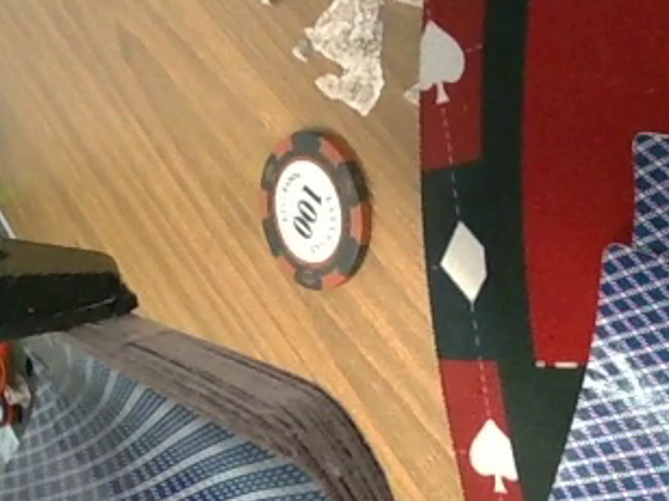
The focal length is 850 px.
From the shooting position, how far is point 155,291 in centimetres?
29.2

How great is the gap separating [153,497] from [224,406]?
0.106ft

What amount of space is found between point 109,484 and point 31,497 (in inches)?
0.73

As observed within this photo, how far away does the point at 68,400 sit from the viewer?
133 mm

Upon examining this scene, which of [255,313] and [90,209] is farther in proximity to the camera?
[90,209]

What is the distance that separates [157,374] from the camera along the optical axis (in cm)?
10.0

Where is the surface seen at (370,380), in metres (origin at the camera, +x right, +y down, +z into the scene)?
(0.009, 0.033, 0.212)

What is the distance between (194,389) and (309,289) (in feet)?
0.424

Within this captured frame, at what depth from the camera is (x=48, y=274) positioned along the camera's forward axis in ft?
0.365

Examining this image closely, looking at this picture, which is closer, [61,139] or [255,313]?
[255,313]

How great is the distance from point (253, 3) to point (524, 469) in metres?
0.135

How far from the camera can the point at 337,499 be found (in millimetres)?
91

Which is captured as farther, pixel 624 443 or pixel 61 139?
pixel 61 139

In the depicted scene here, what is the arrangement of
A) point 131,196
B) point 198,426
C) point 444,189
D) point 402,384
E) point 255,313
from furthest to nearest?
point 131,196 → point 255,313 → point 402,384 → point 444,189 → point 198,426

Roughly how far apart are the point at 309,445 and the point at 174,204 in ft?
0.623

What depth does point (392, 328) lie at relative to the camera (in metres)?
0.203

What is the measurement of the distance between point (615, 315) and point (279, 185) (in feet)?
0.333

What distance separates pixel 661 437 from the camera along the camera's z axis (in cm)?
14.5

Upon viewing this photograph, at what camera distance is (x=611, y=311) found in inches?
5.91

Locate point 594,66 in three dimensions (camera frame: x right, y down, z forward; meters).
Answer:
(0.045, -0.032, 0.150)

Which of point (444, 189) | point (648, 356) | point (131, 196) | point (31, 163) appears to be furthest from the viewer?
point (31, 163)

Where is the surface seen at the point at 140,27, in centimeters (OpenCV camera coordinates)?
(-6.0, -6.8, 27.1)

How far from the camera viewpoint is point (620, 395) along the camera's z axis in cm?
15.1
